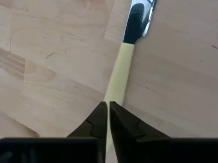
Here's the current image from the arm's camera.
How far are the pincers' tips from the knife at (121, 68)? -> About 34 mm.
